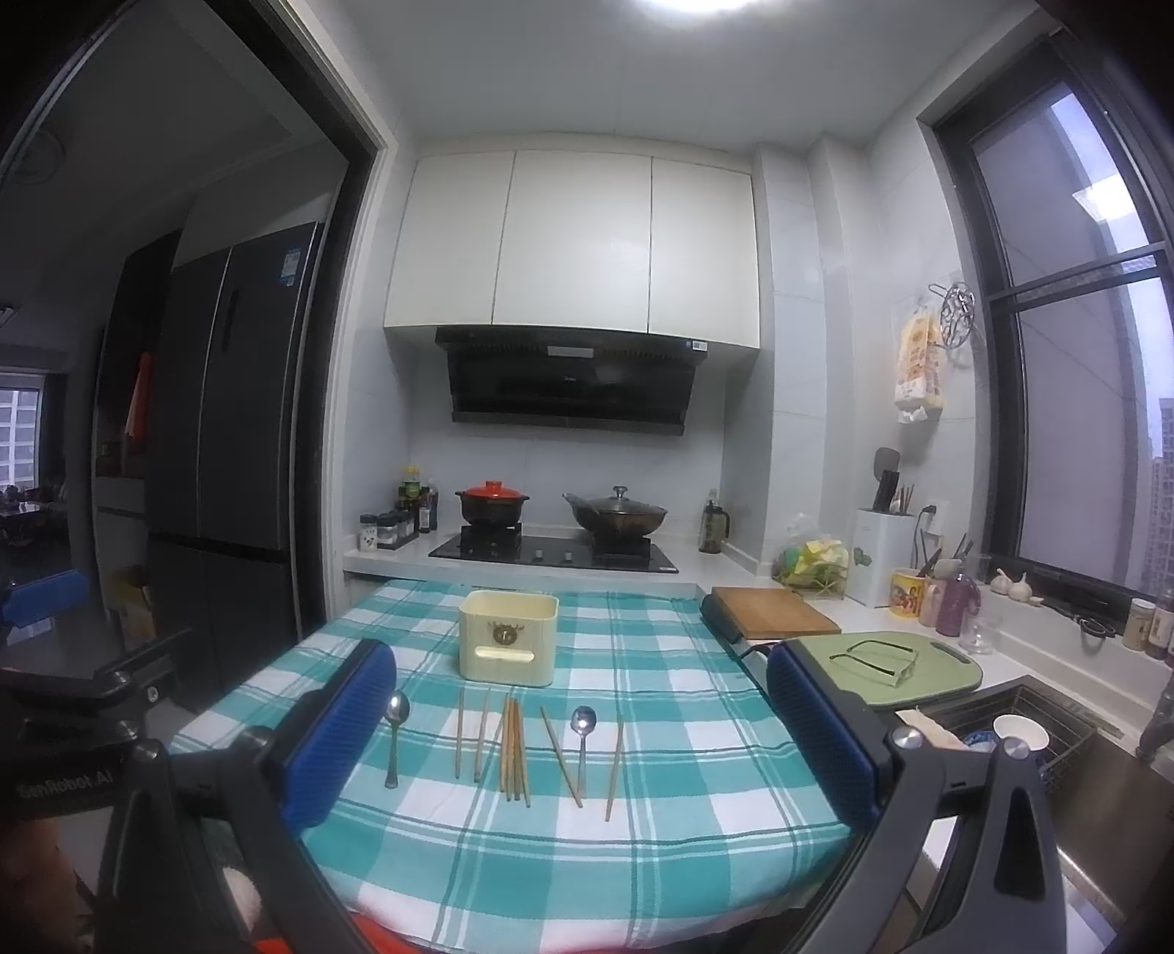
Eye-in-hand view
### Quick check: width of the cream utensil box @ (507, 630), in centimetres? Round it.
Around 15 centimetres, I'd say.

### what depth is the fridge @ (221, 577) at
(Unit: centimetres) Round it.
About 115 centimetres.

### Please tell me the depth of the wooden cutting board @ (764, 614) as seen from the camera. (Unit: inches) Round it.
Roughly 34 inches.

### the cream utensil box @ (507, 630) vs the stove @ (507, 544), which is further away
The stove is further.

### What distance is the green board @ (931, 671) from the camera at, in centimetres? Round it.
The camera is 55 centimetres from the green board @ (931, 671).

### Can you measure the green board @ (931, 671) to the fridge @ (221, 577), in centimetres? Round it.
They're about 189 centimetres apart.

